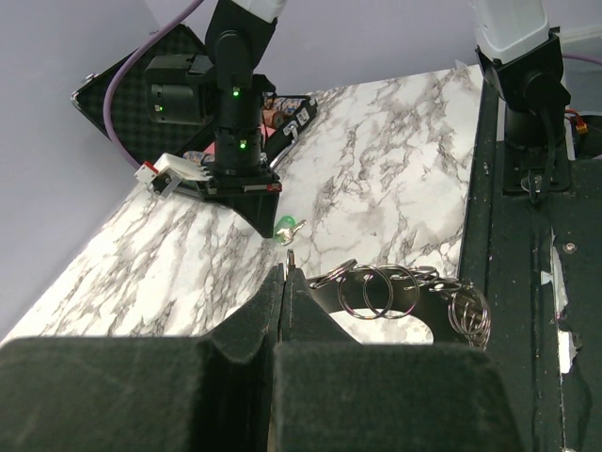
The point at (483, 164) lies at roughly 0.499 meters from the camera.
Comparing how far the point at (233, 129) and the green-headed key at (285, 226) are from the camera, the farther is the green-headed key at (285, 226).
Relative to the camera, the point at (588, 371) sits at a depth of 0.300 meters.
